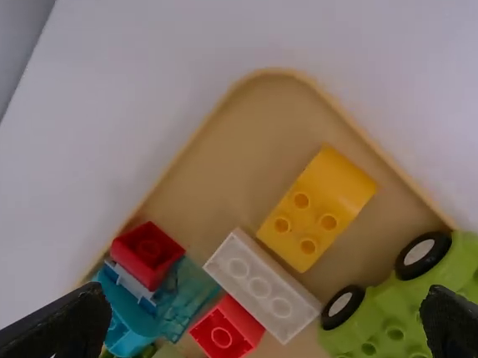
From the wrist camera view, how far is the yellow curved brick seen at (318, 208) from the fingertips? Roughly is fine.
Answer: 7 centimetres.
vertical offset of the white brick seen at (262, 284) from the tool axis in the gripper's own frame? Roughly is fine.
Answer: Down: 6 centimetres.
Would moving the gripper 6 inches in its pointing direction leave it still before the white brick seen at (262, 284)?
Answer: No.
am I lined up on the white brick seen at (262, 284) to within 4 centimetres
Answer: No.
